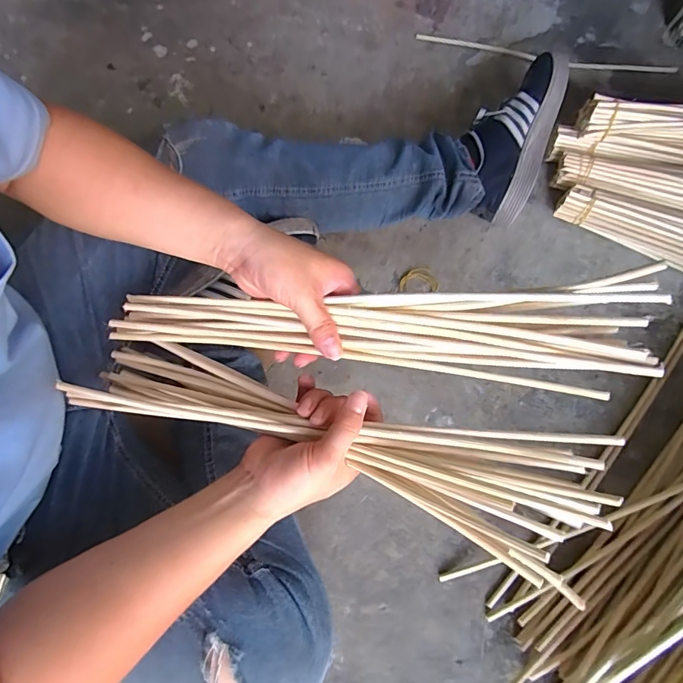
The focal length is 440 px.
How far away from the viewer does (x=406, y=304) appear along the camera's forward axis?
37.0cm

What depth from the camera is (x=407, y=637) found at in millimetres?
501

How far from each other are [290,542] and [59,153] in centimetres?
39.8

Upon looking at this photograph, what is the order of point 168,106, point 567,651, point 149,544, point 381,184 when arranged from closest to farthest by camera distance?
point 149,544, point 567,651, point 381,184, point 168,106

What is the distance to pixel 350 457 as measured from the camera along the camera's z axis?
0.368 m

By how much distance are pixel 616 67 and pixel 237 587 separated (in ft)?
3.172

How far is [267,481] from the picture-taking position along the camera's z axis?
1.155 ft

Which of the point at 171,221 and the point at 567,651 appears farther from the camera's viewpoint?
the point at 567,651

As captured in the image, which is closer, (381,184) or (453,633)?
(453,633)

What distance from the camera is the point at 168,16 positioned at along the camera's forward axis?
832 millimetres

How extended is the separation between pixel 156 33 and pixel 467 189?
0.679 meters

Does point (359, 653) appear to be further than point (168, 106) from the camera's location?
No

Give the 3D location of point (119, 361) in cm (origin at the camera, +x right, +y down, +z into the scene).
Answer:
(-23.0, 2.0, 44.6)

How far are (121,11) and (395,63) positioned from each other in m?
0.557

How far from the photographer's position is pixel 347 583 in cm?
51.9

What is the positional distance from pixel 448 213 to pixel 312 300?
35.4 centimetres

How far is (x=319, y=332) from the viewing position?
1.216ft

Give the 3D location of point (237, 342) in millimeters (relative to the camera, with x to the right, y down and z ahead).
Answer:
(-95, 0, 397)

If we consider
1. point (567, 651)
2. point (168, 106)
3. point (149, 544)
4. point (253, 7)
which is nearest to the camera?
point (149, 544)

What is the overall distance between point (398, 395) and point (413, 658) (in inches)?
11.50

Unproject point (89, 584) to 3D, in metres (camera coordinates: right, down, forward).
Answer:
(-0.185, 0.177, 0.321)

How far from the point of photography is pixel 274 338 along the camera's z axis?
1.291ft

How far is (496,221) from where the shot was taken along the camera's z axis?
63.8 centimetres
